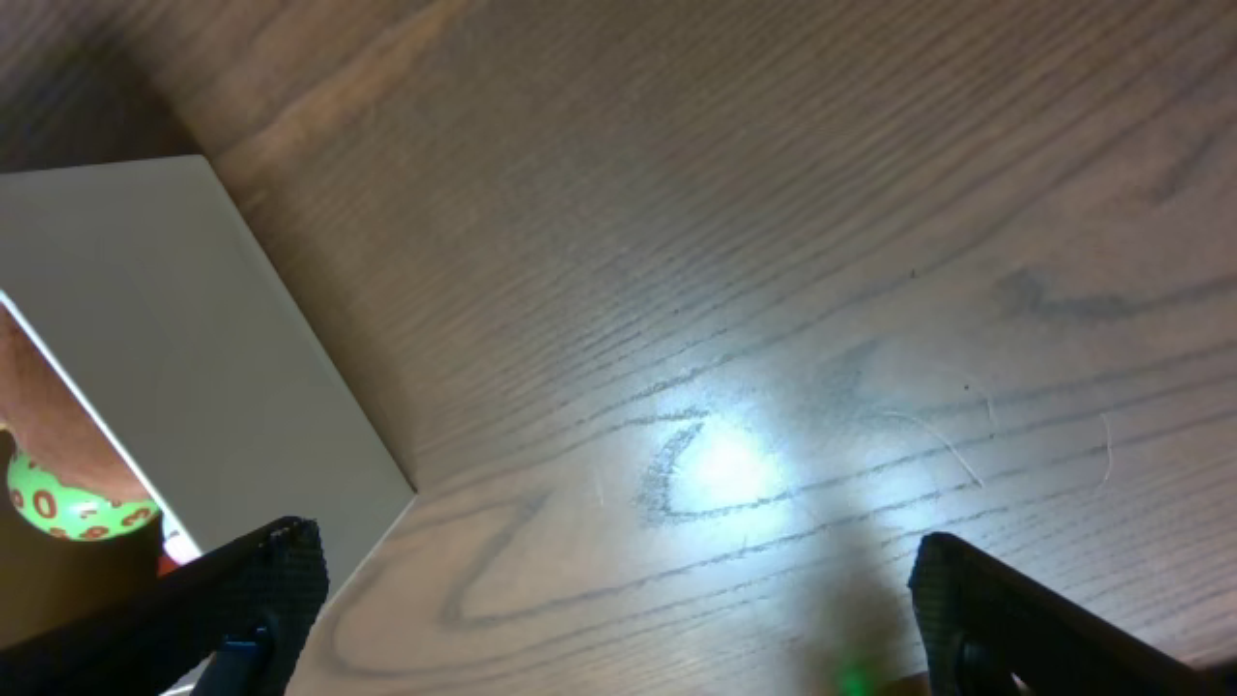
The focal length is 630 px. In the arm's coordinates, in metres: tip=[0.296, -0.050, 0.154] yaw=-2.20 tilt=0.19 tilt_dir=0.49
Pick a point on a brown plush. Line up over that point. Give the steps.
Brown plush: pixel (53, 428)
Going straight down, the gripper lands at: (686, 292)
Gap right in the picture ≈ -0.215 m
Gap up in the picture ≈ -0.039 m
Picture right, in the arm's axes = (cos(yaw), sin(yaw)) = (cos(-2.20), sin(-2.20)) = (-0.589, -0.808)
Picture up, in the arm's axes = (-sin(yaw), cos(yaw)) = (0.808, -0.589)
Move = gap right * picture right + gap up * picture up = -0.215 * (-0.589, -0.808) + (-0.039) * (0.808, -0.589) = (0.095, 0.197) m
New position = tip + move = (0.296, -0.050) + (0.095, 0.197) = (0.391, 0.147) m
Length of the move = sqrt(0.095^2 + 0.197^2) = 0.219 m
Already lined up (within 0.02 m)? 0.219 >= 0.02, so no
